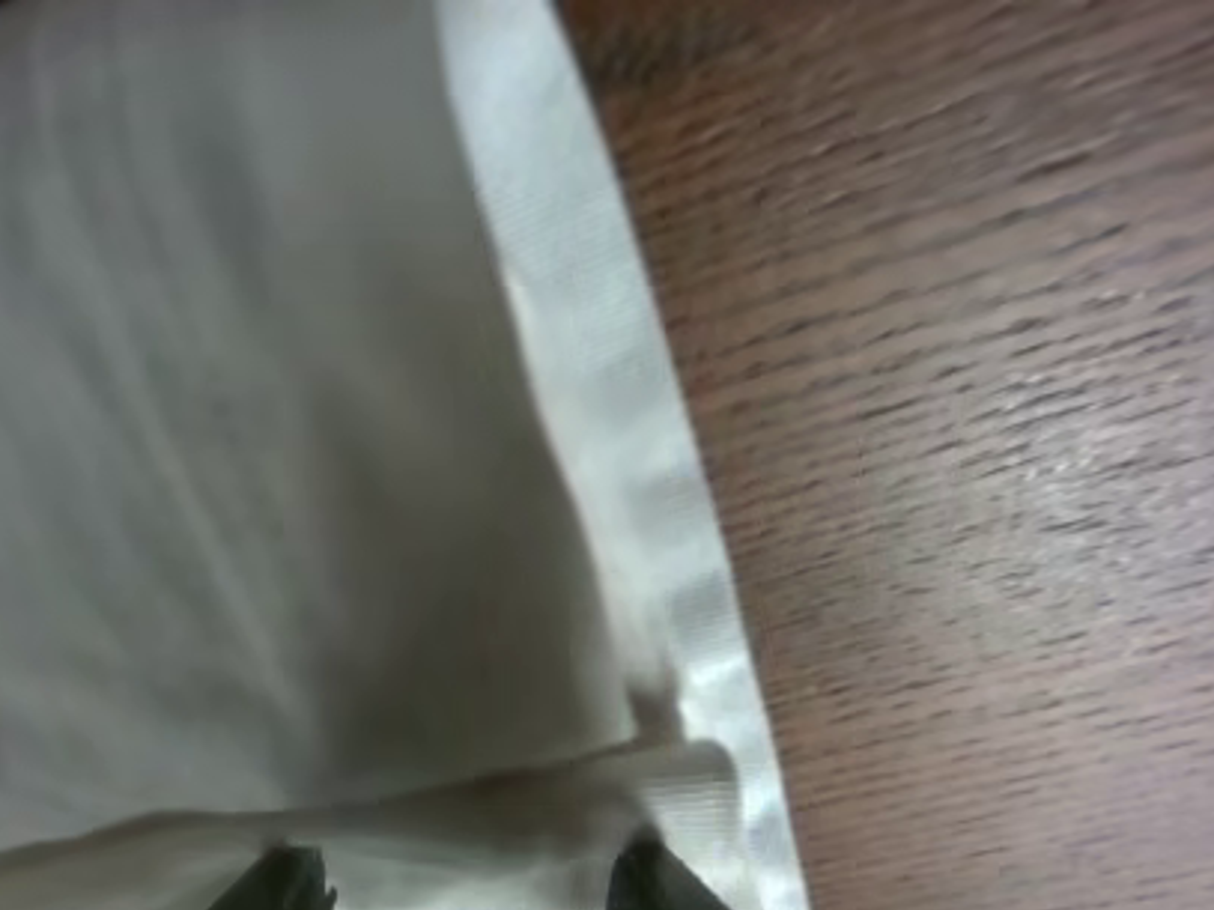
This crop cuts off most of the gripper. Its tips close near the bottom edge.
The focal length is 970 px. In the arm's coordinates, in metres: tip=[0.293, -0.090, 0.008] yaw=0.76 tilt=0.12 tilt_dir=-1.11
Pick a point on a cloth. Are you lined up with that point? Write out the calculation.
Cloth: pixel (111, 490)
Where the gripper would land: (468, 800)
Gap right in the image ≈ -0.030 m
Gap up in the image ≈ 0.040 m
Image right, in the arm's axes = (cos(yaw), sin(yaw)) = (cos(0.76), sin(0.76)) = (0.725, 0.689)
Image up, in the arm's axes = (-sin(yaw), cos(yaw)) = (-0.689, 0.725)
Move = gap right × image right + gap up × image up = -0.030 × (0.725, 0.689) + 0.040 × (-0.689, 0.725) = (-0.049, 0.008) m
Goal = tip + move = (0.293, -0.090) + (-0.049, 0.008) = (0.244, -0.082) m
Distance to move = √((-0.049)² + 0.008²) = 0.050 m
Lined up (within 0.02 m)? 0.050 ≥ 0.02, so no
